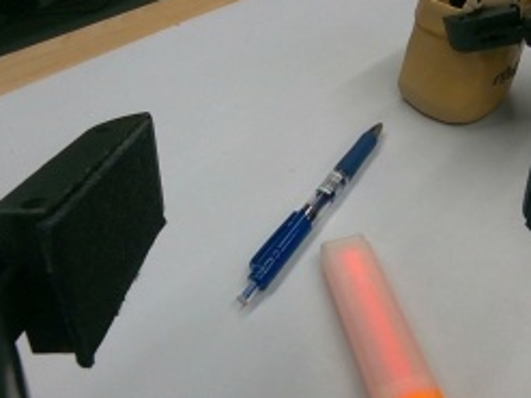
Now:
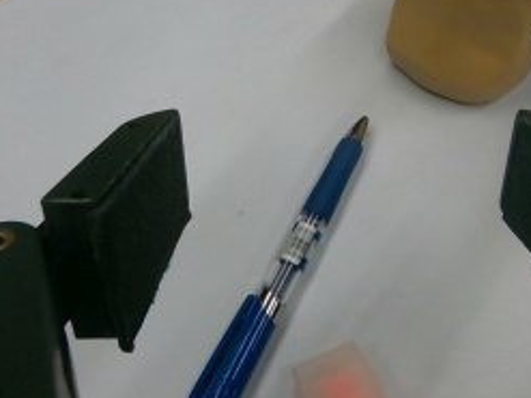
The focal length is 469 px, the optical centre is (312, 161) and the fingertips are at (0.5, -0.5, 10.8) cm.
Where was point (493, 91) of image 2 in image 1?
[470, 113]
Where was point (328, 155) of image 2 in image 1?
[353, 145]
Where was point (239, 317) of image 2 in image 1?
[286, 223]
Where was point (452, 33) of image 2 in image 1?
[442, 69]
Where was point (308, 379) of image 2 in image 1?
[332, 250]
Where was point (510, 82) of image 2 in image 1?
[481, 108]
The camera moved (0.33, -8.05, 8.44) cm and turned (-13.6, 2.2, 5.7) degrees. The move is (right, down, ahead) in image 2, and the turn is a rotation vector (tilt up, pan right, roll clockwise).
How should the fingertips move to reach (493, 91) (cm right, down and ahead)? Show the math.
Same point in image 1: (470, 113)
Lens distortion: small
Corrected for the turn = (470, 113) rotated by (13.6, -2.2, -5.7) degrees = (447, -19)
Shift in y = -19 - 91 = -110 px
Pixels from centre = -19 - 161 = -180 px
Depth = (focal length * move down - pixels from centre * move ahead) / shift = (469 * (-8.05) - (-180) * 8.44) / (-110) = (-3775.45 - (-1519.2)) / (-110) = -2256.25 / (-110) = 20.5 cm
Right of the camera = (x - centre x) * depth / focal length = (493 - 312) * 20.5 / 469 = 7.9 cm
Down from the camera = (y - centre y) * depth / focal length = (91 - 161) * 20.5 / 469 = -3.1 cm
From the fingertips = (right, down, depth) - fingertips = (7.9, -3.1, 20.5) - (0.5, -0.5, 10.8) = (7.4, -2.6, 9.7) cm
Between the fingers? no
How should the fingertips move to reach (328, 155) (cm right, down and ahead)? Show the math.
Same point in image 1: (353, 145)
Lens distortion: small
Corrected for the turn = (353, 145) rotated by (13.6, -2.2, -5.7) degrees = (329, 28)
Shift in y = 28 - 155 = -127 px
Pixels from centre = 28 - 161 = -133 px
Depth = (focal length * move down - pixels from centre * move ahead) / shift = (469 * (-8.05) - (-133) * 8.44) / (-127) = (-3775.45 - (-1122.52)) / (-127) = -2652.93 / (-127) = 20.9 cm
Right of the camera = (x - centre x) * depth / focal length = (328 - 312) * 20.9 / 469 = 0.7 cm
Down from the camera = (y - centre y) * depth / focal length = (155 - 161) * 20.9 / 469 = -0.3 cm
From the fingertips = (right, down, depth) - fingertips = (0.7, -0.3, 20.9) - (0.5, -0.5, 10.8) = (0.2, 0.2, 10.1) cm
Between the fingers? no
